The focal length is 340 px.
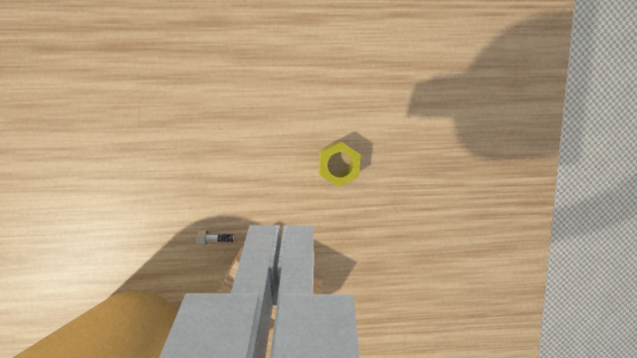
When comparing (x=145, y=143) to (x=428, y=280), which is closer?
(x=145, y=143)

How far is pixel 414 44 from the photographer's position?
8.69 inches

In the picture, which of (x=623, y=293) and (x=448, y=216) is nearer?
(x=448, y=216)

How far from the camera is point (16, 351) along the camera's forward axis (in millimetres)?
240

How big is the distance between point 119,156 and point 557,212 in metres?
1.44

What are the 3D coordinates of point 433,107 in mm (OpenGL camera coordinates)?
(78, 48, -229)

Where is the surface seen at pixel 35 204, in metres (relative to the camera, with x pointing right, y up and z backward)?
(-0.187, -0.017, -0.223)

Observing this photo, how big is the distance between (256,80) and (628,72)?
4.908 ft

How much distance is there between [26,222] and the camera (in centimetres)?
22.5

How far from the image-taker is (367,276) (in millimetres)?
247

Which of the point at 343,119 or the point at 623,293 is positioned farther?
the point at 623,293

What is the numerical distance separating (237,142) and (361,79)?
0.303 feet

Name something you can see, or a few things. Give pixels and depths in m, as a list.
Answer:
- bolt (212, 238): 0.227 m
- nut (348, 172): 0.222 m

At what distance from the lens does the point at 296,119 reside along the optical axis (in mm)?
224

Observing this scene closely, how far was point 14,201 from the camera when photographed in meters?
0.22

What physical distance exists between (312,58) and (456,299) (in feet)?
0.67

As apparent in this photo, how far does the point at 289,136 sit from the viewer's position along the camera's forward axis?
0.741 ft

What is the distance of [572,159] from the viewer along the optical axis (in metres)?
1.21
